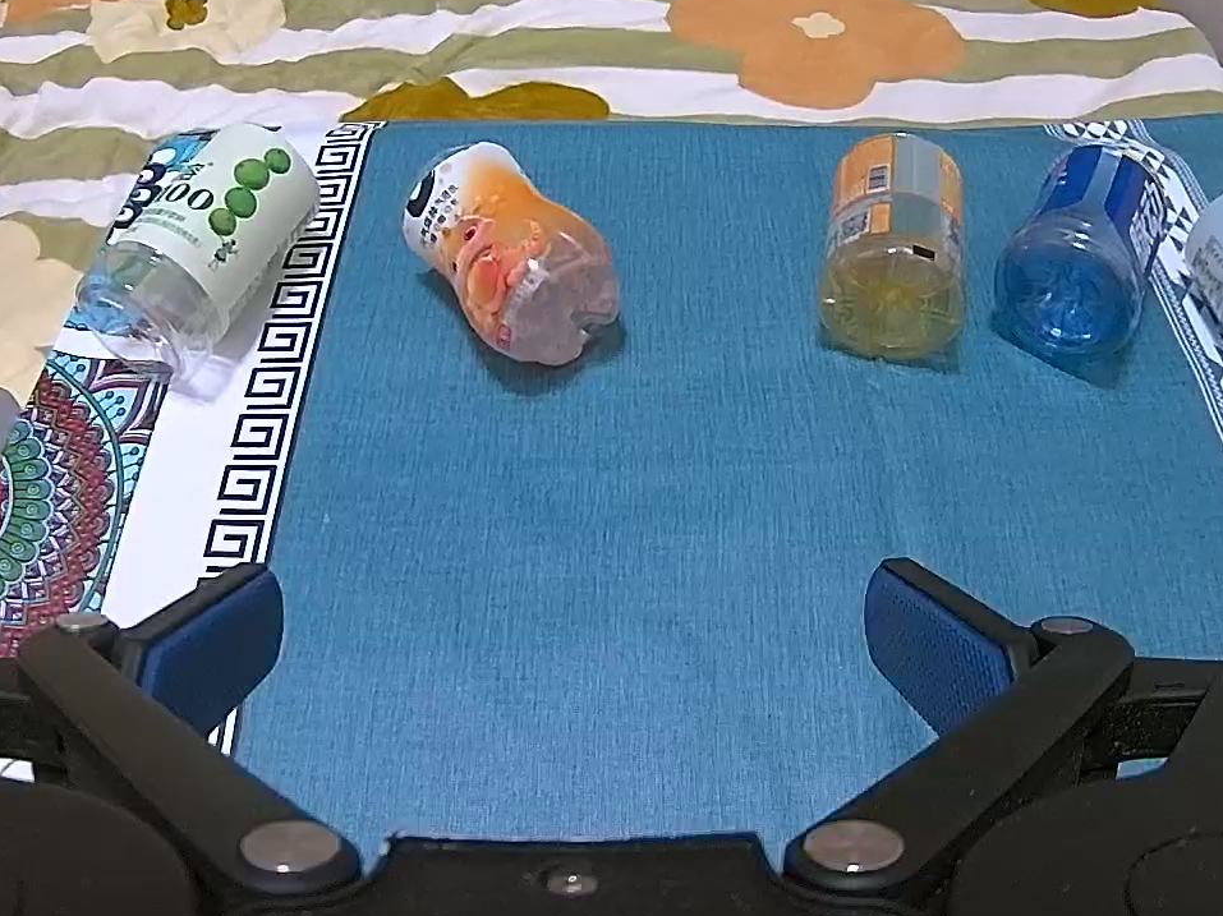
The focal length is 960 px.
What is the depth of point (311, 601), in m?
0.32
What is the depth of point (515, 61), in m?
0.86
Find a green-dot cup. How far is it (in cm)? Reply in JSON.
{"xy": [203, 249], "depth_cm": 35.9}
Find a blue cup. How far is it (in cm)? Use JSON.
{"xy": [1083, 249], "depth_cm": 33.5}
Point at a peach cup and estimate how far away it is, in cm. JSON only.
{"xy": [515, 268], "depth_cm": 34.3}
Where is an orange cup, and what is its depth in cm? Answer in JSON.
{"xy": [893, 261], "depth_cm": 34.1}
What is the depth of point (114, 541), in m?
0.33
